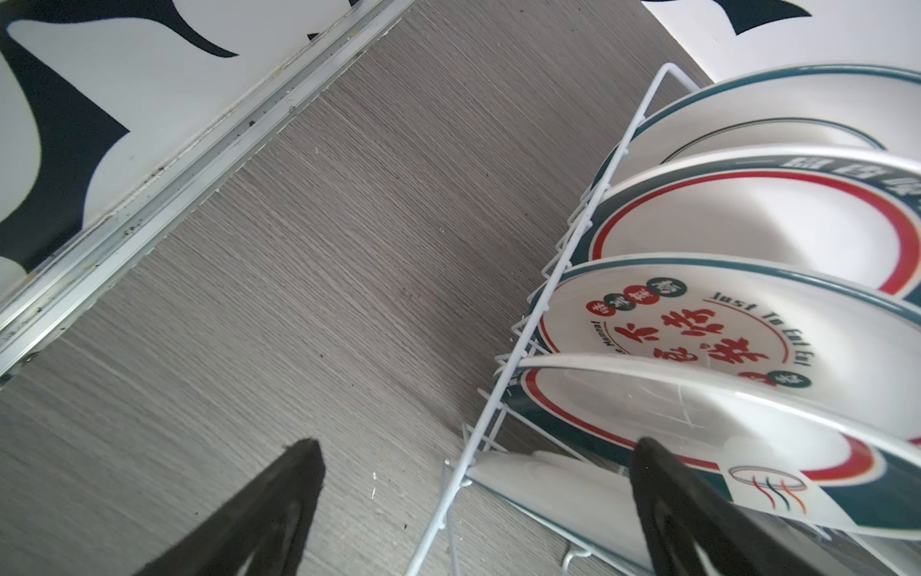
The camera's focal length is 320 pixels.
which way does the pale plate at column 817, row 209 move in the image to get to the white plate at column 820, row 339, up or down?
down
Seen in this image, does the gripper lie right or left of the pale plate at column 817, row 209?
left
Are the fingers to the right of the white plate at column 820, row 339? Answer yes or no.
no
